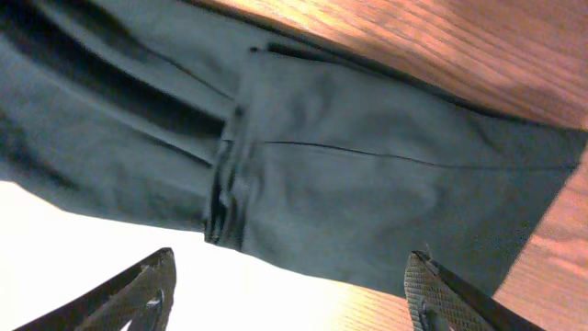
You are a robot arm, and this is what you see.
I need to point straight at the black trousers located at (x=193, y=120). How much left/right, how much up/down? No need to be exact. 0.06 m left / 0.02 m up
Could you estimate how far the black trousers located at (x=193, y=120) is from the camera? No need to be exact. 0.19 m
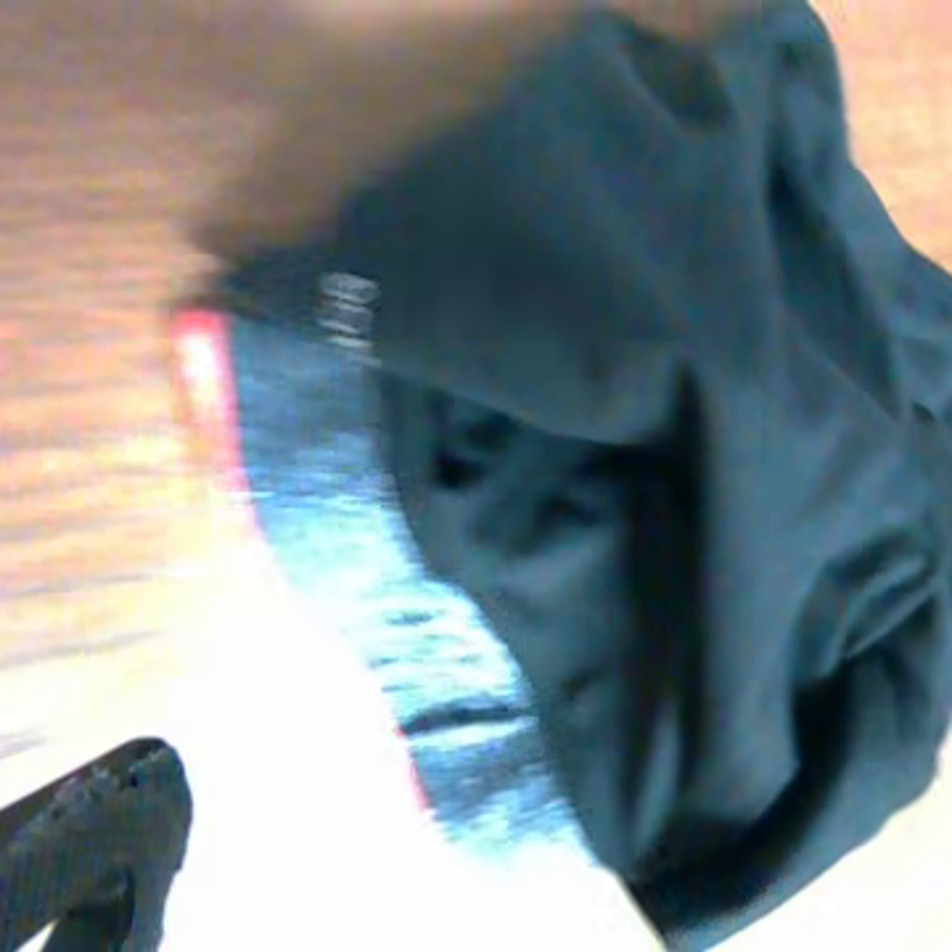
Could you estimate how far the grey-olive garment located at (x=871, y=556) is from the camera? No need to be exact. 0.25 m
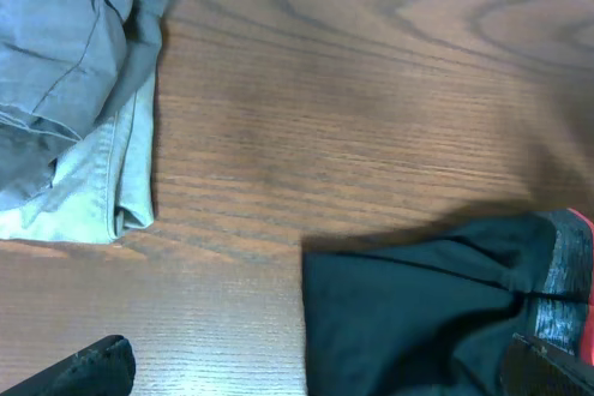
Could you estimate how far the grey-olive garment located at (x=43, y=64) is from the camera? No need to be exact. 0.25 m
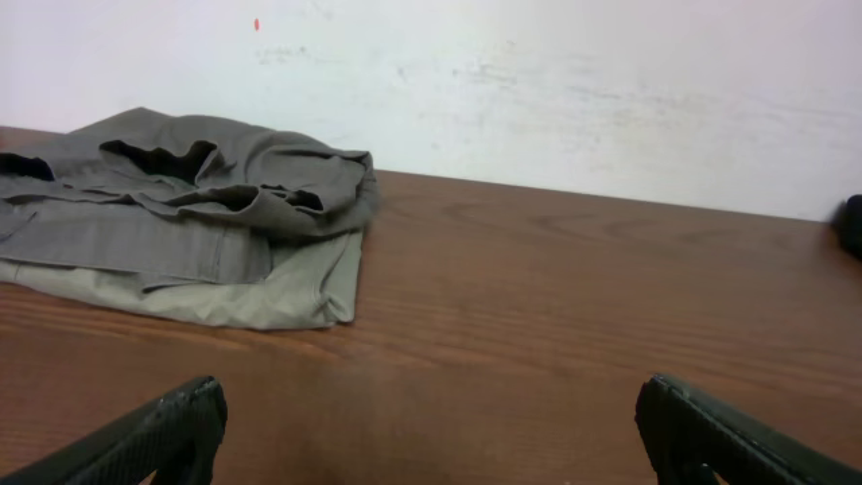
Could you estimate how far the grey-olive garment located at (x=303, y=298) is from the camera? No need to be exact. 0.31 m
